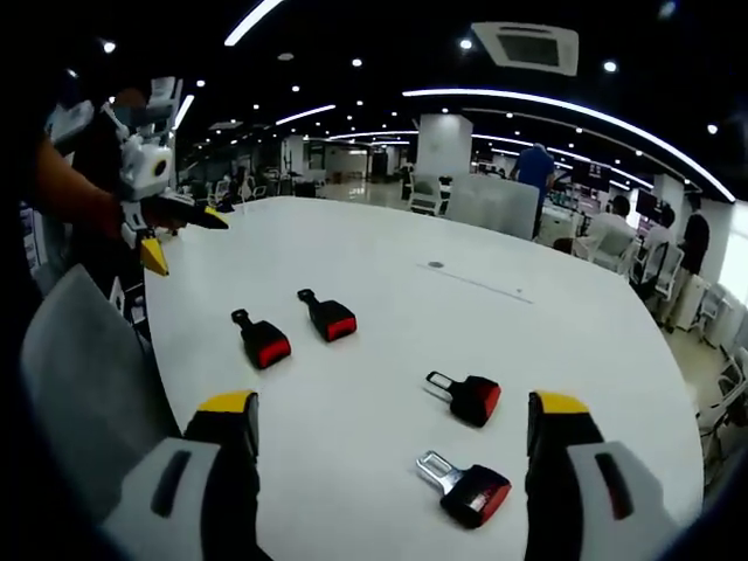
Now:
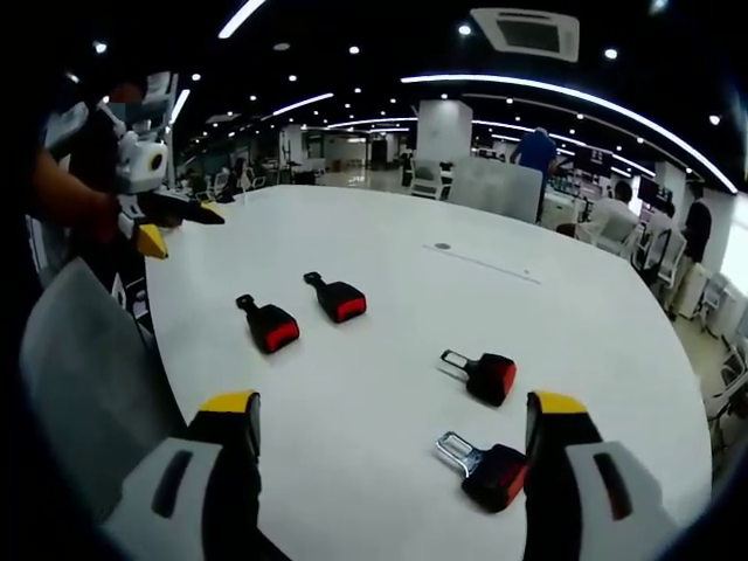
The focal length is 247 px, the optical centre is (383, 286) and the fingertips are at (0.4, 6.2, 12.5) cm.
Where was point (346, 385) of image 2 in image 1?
[334, 402]
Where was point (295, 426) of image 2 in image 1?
[285, 440]
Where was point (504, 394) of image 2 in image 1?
[486, 416]
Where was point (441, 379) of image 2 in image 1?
[425, 399]
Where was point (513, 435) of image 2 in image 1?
[494, 455]
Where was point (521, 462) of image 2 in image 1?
[499, 481]
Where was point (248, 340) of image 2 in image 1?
[242, 355]
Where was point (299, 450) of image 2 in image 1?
[289, 463]
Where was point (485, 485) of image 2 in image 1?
[462, 502]
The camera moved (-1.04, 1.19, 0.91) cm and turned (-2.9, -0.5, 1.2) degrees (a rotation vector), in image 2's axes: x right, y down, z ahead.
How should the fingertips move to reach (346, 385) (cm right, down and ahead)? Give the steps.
Same point in image 1: (334, 402)
Lens distortion: small
With the camera's turn undone = (334, 402) rotated by (2.9, 0.5, -1.2) degrees = (340, 388)
Disparity in x = 340 - 346 = -6 px, too small to triangulate
Depth by eye ~ 24.0 cm
Right of the camera ~ -3.8 cm
Down from the camera ~ 10.2 cm
Offset = (right, down, depth) - fingertips = (-3.8, 10.2, 24.0) - (0.4, 6.2, 12.5) = (-4.2, 4.0, 11.5) cm
Would the fingertips close on that exact spot? no
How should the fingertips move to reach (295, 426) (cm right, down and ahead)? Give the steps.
Same point in image 1: (285, 440)
Lens distortion: too large to triangulate
Depth by eye ~ 19.2 cm
Right of the camera ~ -8.2 cm
Down from the camera ~ 12.9 cm
Offset = (right, down, depth) - fingertips = (-8.2, 12.9, 19.2) - (0.4, 6.2, 12.5) = (-8.6, 6.7, 6.7) cm
Would the fingertips close on that exact spot? no
